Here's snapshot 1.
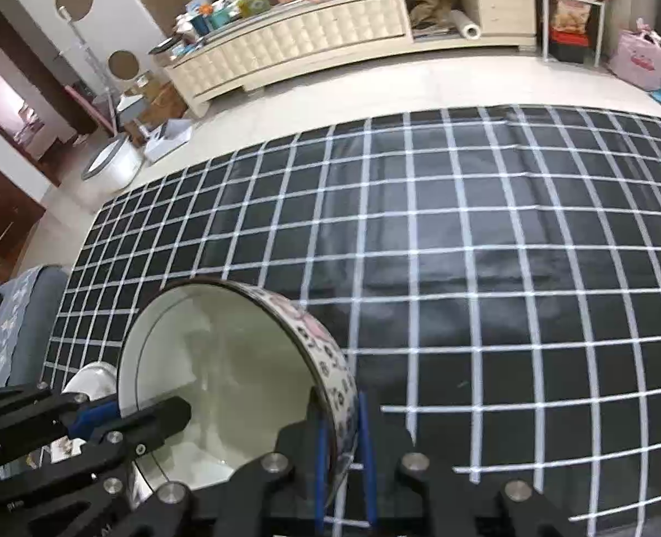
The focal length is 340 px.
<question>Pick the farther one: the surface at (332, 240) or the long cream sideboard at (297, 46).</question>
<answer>long cream sideboard at (297, 46)</answer>
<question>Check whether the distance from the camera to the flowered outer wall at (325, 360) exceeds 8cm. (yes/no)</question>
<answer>Yes.</answer>
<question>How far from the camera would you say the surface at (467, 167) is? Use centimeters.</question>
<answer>33.4</answer>
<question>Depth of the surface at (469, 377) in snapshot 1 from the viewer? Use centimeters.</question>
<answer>23.2</answer>
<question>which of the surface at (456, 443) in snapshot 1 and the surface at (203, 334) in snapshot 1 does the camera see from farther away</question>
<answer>surface at (456, 443) in snapshot 1</answer>
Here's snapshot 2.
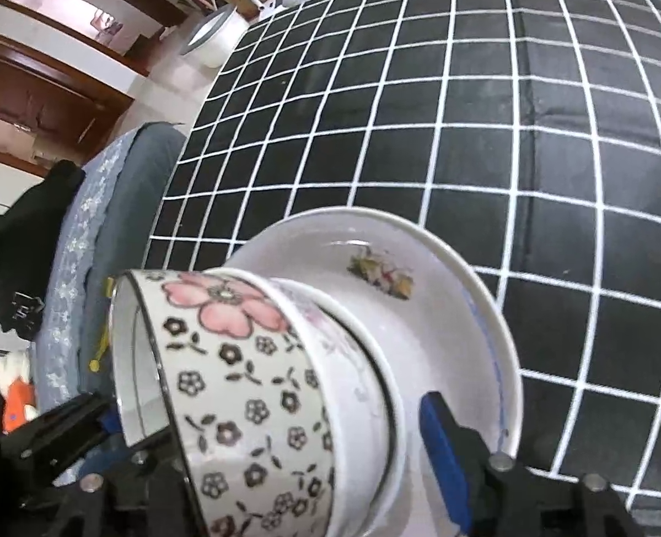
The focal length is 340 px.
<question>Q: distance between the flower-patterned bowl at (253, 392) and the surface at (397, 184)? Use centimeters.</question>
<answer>16.6</answer>
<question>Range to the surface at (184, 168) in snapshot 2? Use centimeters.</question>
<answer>35.0</answer>
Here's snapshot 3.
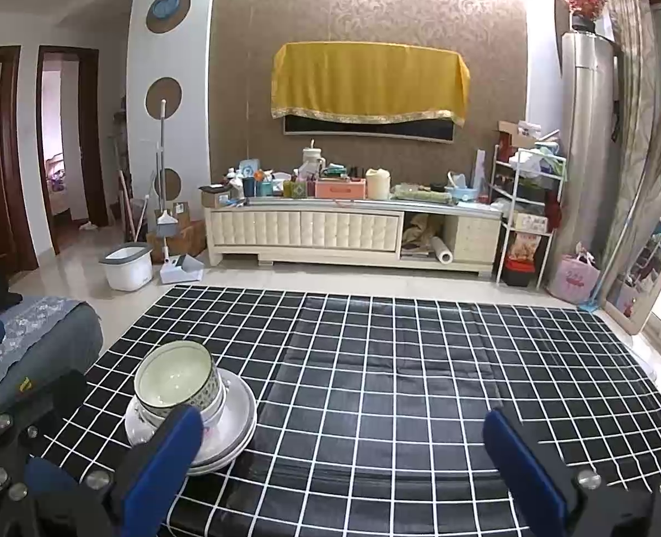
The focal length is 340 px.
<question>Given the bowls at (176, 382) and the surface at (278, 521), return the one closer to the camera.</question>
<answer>surface at (278, 521)</answer>
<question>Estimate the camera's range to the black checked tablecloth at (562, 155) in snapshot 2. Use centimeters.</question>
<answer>15.1</answer>
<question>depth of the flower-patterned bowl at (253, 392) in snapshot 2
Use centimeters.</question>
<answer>6.7</answer>
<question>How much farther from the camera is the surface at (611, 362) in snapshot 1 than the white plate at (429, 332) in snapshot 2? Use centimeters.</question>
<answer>6.2</answer>
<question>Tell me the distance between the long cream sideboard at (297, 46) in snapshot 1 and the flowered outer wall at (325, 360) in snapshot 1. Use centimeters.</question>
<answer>157.7</answer>
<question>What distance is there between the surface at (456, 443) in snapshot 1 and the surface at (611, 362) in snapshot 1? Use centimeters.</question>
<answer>14.8</answer>
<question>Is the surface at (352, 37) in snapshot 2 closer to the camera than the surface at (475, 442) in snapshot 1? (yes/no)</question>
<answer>No.</answer>
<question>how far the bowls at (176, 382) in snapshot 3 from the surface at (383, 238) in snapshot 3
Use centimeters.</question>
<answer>162.7</answer>
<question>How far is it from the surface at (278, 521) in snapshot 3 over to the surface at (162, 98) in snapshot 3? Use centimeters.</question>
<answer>248.6</answer>
